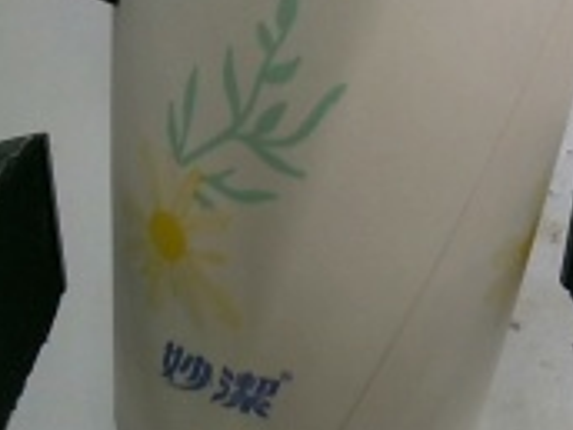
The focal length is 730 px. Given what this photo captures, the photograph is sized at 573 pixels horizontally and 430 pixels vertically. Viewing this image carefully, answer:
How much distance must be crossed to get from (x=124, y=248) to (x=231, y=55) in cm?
2.7

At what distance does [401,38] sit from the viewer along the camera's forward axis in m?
0.065

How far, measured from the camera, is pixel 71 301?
0.177m

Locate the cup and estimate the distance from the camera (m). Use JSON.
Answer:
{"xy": [351, 151], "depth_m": 0.068}

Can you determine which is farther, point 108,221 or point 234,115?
point 108,221

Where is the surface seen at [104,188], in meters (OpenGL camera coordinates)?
(-0.048, 0.007, -0.189)

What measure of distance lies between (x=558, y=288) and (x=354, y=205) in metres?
0.150

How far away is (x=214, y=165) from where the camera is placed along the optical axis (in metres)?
0.070

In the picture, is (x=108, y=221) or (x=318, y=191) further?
(x=108, y=221)

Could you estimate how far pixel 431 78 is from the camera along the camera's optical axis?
0.066m

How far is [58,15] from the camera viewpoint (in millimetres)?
206

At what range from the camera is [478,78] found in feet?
0.222

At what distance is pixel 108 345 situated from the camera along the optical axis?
0.175m

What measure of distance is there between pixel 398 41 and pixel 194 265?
0.030 m

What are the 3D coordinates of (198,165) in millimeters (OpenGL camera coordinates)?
(-9, 5, -71)

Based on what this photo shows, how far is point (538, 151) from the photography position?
0.249 feet
